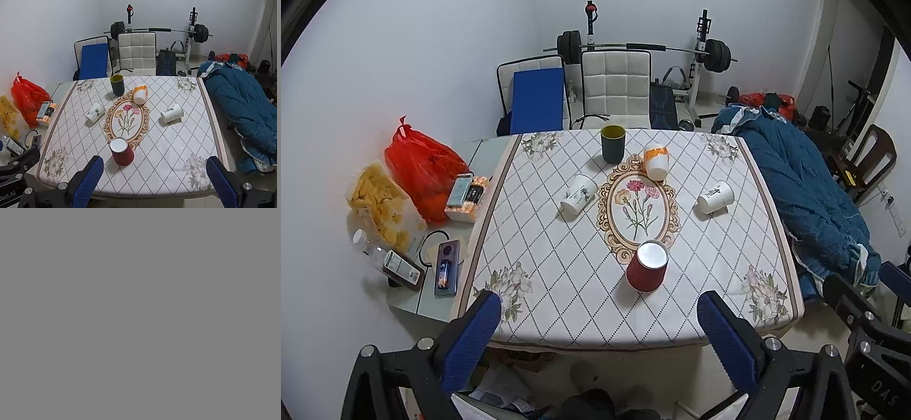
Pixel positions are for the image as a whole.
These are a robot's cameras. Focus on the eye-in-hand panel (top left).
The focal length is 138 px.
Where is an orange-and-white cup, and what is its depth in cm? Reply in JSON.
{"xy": [140, 94], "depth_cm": 67.4}
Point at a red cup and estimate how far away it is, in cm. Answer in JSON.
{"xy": [122, 152], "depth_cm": 44.2}
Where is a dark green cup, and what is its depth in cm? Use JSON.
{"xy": [117, 85], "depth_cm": 69.0}
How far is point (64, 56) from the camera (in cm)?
105.0
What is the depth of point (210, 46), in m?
2.30
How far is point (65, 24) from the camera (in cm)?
89.2
